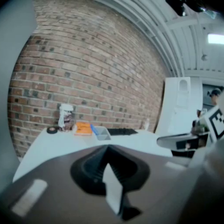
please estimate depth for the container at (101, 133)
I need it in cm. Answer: About 43.2 centimeters.
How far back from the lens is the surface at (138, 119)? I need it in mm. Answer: About 914 millimeters.
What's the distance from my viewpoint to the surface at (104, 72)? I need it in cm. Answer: About 51.7 centimeters.
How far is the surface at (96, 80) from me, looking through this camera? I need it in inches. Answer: About 19.6 inches.
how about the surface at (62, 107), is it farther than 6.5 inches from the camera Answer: Yep.
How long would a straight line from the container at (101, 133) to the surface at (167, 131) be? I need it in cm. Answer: About 141.6 centimeters.
